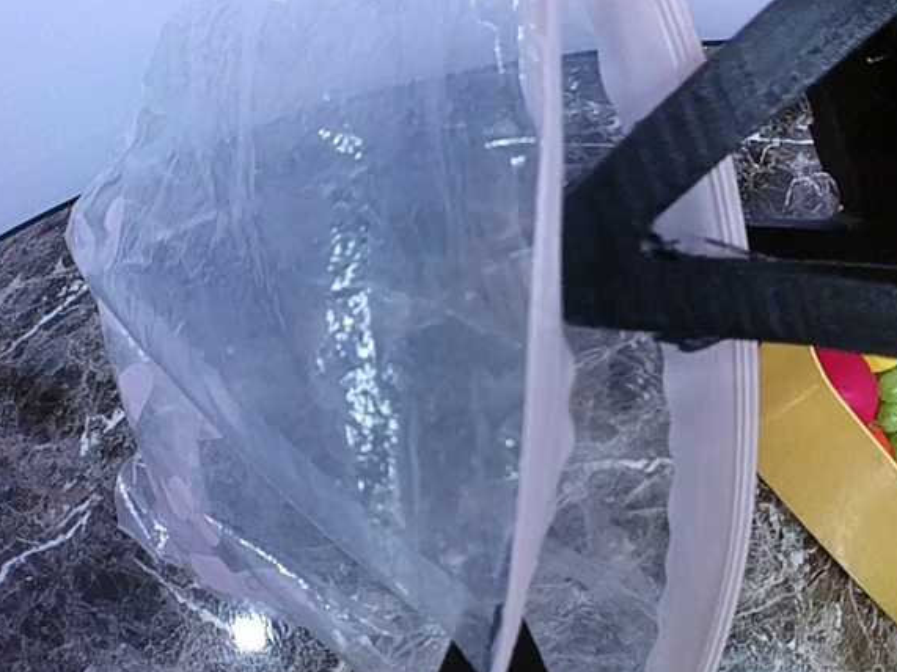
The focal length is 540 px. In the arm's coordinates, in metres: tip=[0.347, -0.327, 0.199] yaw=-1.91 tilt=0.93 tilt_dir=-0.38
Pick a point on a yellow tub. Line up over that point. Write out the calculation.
Yellow tub: at (823, 462)
Going straight down, the gripper lands at: (472, 618)
Offset right in the picture ~ 0.165 m
Offset up in the picture ~ 0.055 m
Picture right, in the arm's axes = (cos(yaw), sin(yaw)) = (cos(-1.91), sin(-1.91)) = (-0.333, -0.943)
Picture up, in the arm's axes = (-sin(yaw), cos(yaw)) = (0.943, -0.333)
Move = offset right * picture right + offset up * picture up = 0.165 * (-0.333, -0.943) + 0.055 * (0.943, -0.333) = (-0.003, -0.174) m
New position = tip + move = (0.347, -0.327) + (-0.003, -0.174) = (0.344, -0.501) m
Length of the move = sqrt((-0.003)**2 + (-0.174)**2) = 0.174 m
Lined up already (within 0.02 m)? 0.174 >= 0.02, so no
